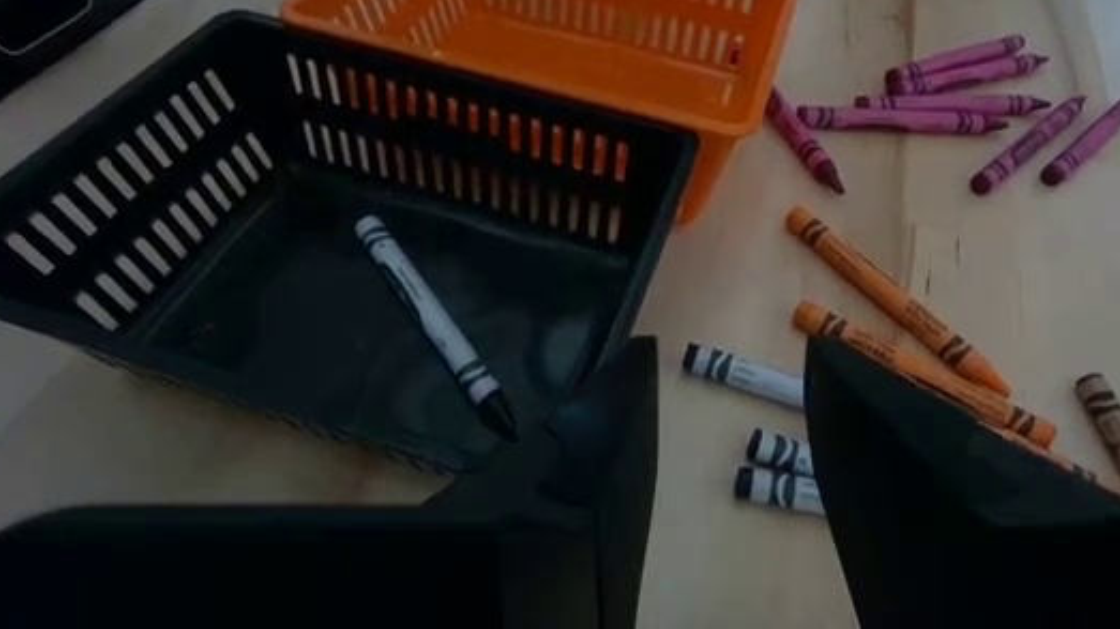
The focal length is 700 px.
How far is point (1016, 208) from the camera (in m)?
0.271
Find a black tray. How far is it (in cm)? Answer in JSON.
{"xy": [298, 204], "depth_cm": 23.3}
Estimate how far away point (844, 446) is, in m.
0.087
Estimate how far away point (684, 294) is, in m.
0.229
